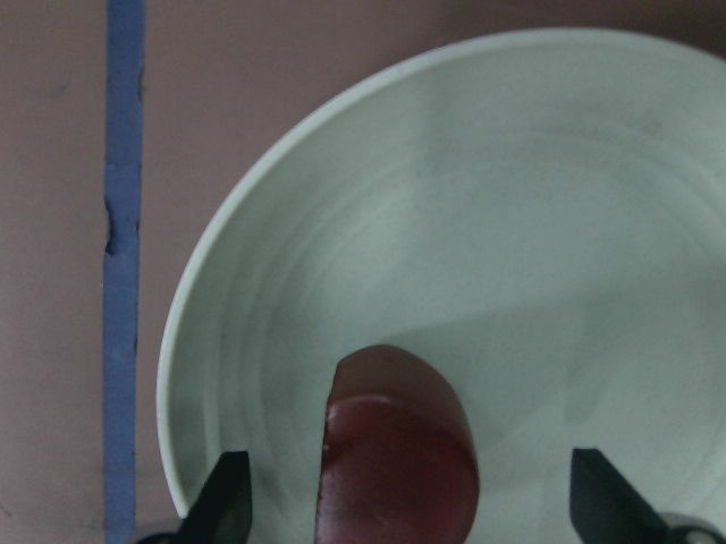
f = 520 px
Q: How far back from the lens is the surface at (77, 200) in centimeters?
A: 14.8 centimeters
Q: How far off is the surface at (262, 453) from whoever took this picture in centimeters?
A: 16.1 centimeters
Q: How far are the surface at (77, 200) and the surface at (5, 317) from each other in centimeters?
A: 4.4 centimeters
Q: distance from camera to the surface at (5, 317) in centimeters?
A: 15.7 centimeters
Q: What depth does the camera see the surface at (669, 214) at in centimeters?
A: 14.8 centimeters
Q: How far back from the lens is the surface at (626, 468) in centimeters?
A: 16.9 centimeters
